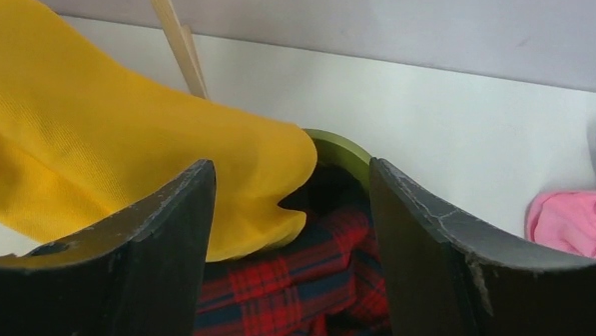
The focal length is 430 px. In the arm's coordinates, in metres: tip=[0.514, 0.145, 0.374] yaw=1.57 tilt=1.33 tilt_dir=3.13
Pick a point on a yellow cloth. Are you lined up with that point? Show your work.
Yellow cloth: at (58, 135)
Where the gripper would land if it went straight down: (289, 240)
Gap right in the image ~ -0.092 m
Gap up in the image ~ 0.018 m
Image right, in the arm's axes = (cos(yaw), sin(yaw)) = (cos(1.57), sin(1.57)) = (0.001, 1.000)
Image up, in the arm's axes = (-sin(yaw), cos(yaw)) = (-1.000, 0.001)
Move = gap right * image right + gap up * image up = -0.092 * (0.001, 1.000) + 0.018 * (-1.000, 0.001) = (-0.018, -0.092) m
New position = tip + move = (0.514, 0.145) + (-0.018, -0.092) = (0.496, 0.053) m
Distance to move = sqrt((-0.018)**2 + (-0.092)**2) = 0.094 m
Lined up (within 0.02 m)? 0.094 >= 0.02, so no
